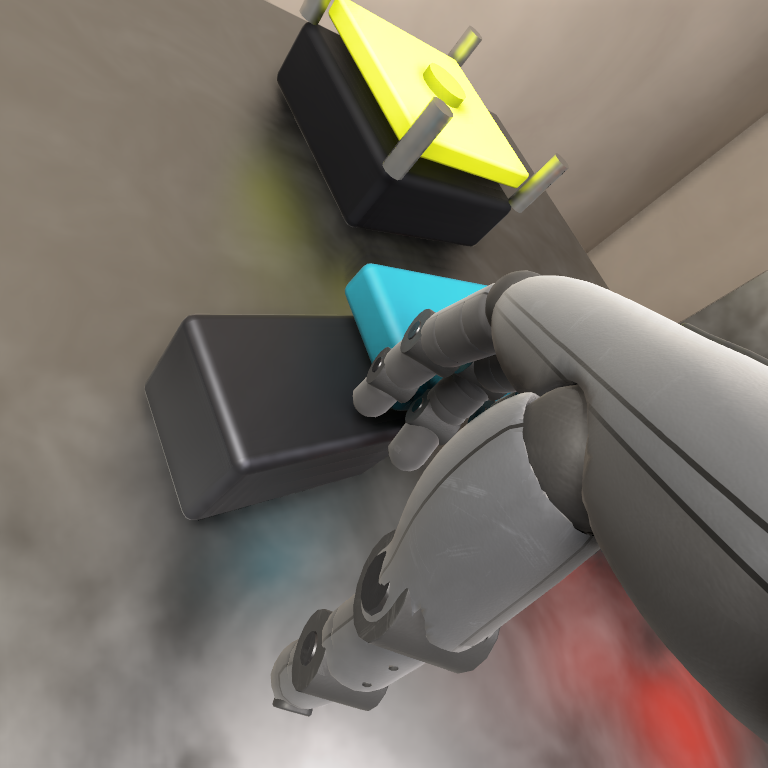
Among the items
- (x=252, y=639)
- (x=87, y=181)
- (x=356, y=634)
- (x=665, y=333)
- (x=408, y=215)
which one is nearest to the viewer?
(x=665, y=333)

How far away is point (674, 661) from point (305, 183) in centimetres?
41.3

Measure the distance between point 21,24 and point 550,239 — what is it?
522mm

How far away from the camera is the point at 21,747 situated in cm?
14.9

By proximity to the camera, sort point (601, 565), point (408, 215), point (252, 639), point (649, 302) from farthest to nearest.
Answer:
point (649, 302), point (408, 215), point (601, 565), point (252, 639)

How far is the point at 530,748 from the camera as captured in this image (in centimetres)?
25.1

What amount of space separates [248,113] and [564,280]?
1.117 feet

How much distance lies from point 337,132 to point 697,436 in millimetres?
366

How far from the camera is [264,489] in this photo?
0.677ft

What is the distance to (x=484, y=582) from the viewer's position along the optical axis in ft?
0.294

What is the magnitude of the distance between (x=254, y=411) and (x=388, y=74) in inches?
10.89

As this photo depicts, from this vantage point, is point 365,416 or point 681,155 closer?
point 365,416

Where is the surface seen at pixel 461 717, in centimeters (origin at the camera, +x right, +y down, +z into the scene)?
(3.5, 14.9, 23.7)

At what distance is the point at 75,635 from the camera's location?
16.9 centimetres

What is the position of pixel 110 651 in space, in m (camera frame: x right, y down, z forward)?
(-0.089, 0.087, 0.172)

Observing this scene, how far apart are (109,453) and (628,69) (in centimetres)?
147.5

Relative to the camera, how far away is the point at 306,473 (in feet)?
0.696

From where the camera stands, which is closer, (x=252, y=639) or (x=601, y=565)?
(x=252, y=639)

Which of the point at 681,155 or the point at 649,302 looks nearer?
the point at 681,155

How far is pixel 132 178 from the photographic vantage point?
281 mm

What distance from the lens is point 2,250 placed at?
218 mm

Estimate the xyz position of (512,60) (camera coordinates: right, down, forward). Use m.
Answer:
(0.261, -0.658, 1.081)

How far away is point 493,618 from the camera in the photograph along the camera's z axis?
0.311 ft
